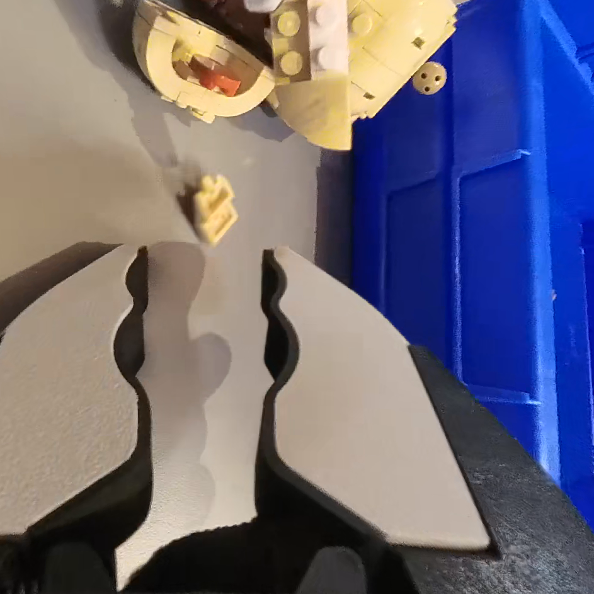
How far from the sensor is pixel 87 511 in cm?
6.3

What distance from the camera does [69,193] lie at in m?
0.128

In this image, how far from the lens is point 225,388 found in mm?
169

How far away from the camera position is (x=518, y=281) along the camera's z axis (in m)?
0.171

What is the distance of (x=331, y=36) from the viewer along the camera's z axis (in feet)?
0.356

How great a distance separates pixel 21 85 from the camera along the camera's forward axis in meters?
0.119

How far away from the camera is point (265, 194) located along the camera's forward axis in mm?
191

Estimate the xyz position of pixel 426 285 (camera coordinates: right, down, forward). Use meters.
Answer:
(0.042, -0.005, 0.187)

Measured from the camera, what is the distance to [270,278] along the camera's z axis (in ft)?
0.391

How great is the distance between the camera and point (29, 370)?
79 mm
